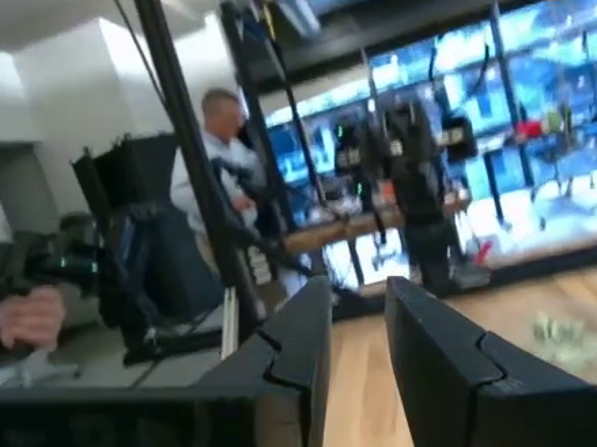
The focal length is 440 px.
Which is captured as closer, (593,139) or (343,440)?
(343,440)

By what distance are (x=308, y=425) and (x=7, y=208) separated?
15.556 ft

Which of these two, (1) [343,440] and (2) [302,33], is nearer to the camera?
(1) [343,440]

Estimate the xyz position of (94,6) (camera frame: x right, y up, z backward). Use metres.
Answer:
(-1.809, 1.938, -4.024)

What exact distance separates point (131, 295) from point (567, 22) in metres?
4.776

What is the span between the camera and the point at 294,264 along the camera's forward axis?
811mm

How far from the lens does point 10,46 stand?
4.243 m

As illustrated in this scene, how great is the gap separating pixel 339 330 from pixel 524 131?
4304 millimetres

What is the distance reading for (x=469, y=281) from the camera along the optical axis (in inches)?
29.07

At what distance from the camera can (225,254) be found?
2.684ft

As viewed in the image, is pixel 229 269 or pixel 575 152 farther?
pixel 575 152

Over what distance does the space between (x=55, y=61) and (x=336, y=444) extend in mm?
4685

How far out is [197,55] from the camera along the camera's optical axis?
14.610ft

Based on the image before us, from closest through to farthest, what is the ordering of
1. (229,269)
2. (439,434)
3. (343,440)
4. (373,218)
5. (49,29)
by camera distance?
(439,434) < (343,440) < (229,269) < (373,218) < (49,29)

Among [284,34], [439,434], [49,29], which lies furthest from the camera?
[284,34]

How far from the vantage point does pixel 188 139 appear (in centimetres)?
78.7

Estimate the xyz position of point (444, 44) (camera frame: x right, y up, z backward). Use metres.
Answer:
(1.464, 1.802, -4.343)

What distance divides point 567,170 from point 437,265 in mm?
4322

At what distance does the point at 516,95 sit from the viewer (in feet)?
14.018

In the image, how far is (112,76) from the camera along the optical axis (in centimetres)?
408.9

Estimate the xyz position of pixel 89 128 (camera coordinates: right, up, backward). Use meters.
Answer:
(-1.928, 0.880, -4.196)

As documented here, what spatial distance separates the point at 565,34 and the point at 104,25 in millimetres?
4305

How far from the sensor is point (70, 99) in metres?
4.202
